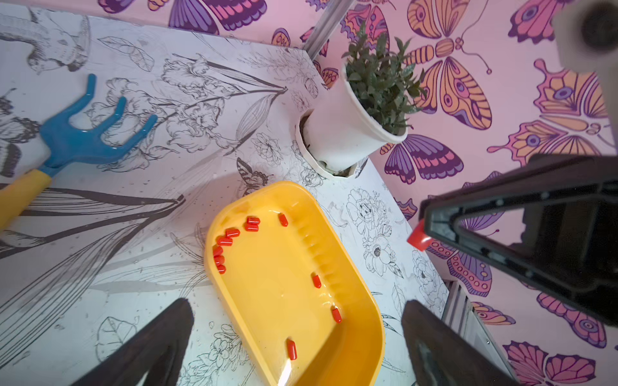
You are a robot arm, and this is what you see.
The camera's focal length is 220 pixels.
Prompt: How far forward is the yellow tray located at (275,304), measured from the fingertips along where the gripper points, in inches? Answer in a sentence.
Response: Along where the gripper points, the separation between its tips and the yellow tray located at (275,304) is 5.1 inches.

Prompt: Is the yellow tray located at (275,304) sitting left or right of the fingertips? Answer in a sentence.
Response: Measured against the claw, the yellow tray located at (275,304) lies left.

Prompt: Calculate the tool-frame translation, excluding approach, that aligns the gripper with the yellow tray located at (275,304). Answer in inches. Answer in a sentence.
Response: The sideways and vertical offset from the gripper's axis to the yellow tray located at (275,304) is 1.2 inches to the left and 6.6 inches down.

